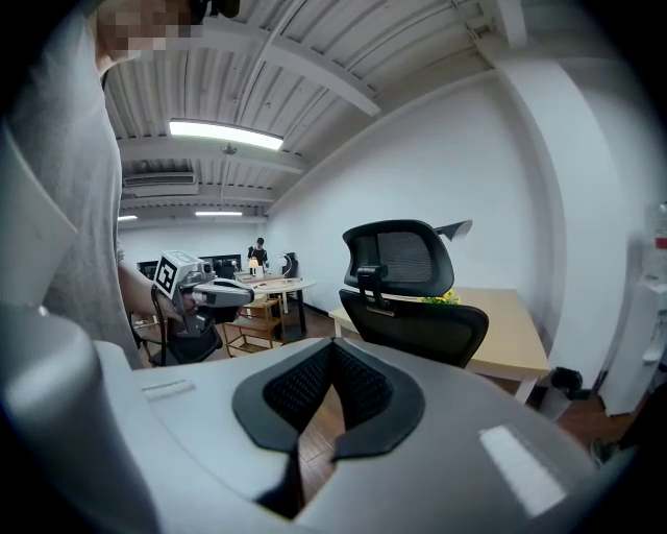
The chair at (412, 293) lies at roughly 1.1 ft from the camera.
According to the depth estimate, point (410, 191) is 4.6 ft from the camera.
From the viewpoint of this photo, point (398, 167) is 4.7 ft away.
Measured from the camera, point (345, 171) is 6.6 ft away.
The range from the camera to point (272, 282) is 7.4 ft.
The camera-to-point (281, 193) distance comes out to 11.3 ft.
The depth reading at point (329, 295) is 8.4 ft.
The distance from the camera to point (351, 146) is 6.1 ft.
